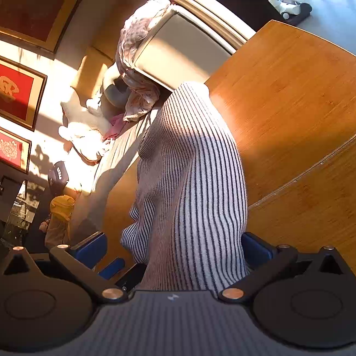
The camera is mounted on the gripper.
- closer: the surface at x=17, y=84 or the surface at x=289, y=109: the surface at x=289, y=109
- the surface at x=51, y=234 behind the surface at x=260, y=280 (depth): 6.3 feet
- camera-nearest of the surface at x=90, y=228 and the surface at x=38, y=224: the surface at x=90, y=228
- measured depth of the surface at x=95, y=253: 0.3 feet
